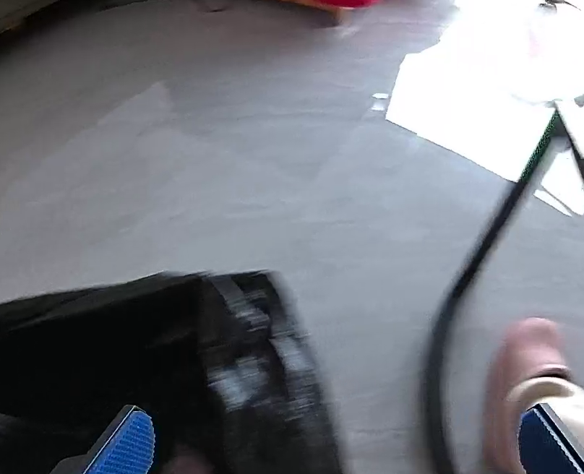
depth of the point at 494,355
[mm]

602 millimetres.

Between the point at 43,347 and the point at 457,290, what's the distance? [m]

0.566 metres or so.

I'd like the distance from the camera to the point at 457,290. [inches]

It's roughly 25.5 inches from the lens.

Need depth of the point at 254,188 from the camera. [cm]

The depth is 80.0 centimetres.

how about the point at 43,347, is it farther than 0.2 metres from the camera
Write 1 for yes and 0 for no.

1

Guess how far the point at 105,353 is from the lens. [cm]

The camera is 37.7 centimetres from the point at 105,353.

